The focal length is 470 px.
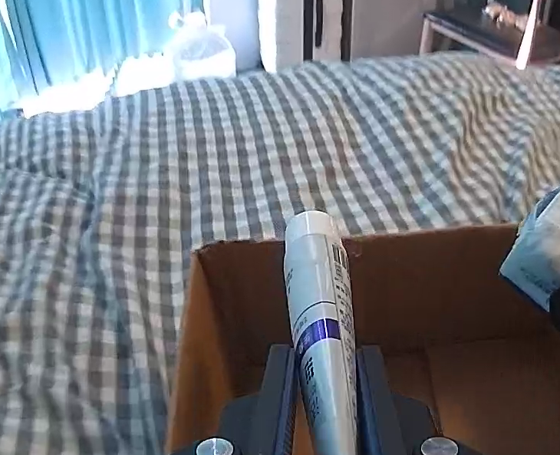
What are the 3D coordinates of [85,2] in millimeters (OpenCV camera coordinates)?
(-912, -1029, 1872)

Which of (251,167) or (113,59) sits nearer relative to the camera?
(251,167)

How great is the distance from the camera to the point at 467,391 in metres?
0.255

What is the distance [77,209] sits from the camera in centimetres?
39.8

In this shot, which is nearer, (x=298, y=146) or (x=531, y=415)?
(x=531, y=415)

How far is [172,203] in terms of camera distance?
38.6 centimetres

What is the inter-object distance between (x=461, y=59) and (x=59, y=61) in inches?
80.17

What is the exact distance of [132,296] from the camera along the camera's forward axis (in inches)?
12.38

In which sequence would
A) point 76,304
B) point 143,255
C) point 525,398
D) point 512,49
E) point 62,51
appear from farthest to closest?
point 62,51, point 512,49, point 143,255, point 76,304, point 525,398

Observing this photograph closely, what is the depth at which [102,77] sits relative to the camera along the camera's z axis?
2077 millimetres

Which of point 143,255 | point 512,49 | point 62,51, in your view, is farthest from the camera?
point 62,51

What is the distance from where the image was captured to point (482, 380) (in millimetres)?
259

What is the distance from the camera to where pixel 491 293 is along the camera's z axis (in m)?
0.238

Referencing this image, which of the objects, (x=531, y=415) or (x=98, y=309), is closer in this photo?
(x=531, y=415)

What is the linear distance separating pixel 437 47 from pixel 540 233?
169.8cm

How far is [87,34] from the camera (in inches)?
77.57

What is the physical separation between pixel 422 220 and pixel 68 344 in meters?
0.275

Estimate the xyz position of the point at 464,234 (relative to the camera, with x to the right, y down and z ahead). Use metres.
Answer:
(0.087, 0.003, 0.211)

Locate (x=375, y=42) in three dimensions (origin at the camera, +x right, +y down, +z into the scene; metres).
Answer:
(0.389, -0.781, 1.855)

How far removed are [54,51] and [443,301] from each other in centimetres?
225.5

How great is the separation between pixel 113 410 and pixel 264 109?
13.30 inches

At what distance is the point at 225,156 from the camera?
0.434m

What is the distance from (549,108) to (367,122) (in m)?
0.245
